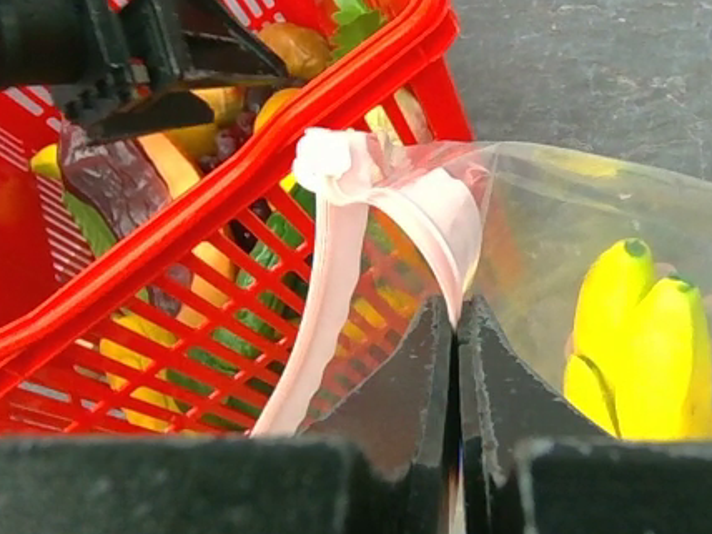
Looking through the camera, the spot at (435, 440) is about 3.1 in away.
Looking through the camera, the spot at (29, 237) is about 22.0 in away.
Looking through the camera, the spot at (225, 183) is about 11.1 in away.
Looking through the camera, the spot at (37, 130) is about 26.6 in away.
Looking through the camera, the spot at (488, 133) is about 22.2 in away.
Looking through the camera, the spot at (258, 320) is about 14.6 in away.
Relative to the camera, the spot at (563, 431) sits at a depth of 3.1 in.
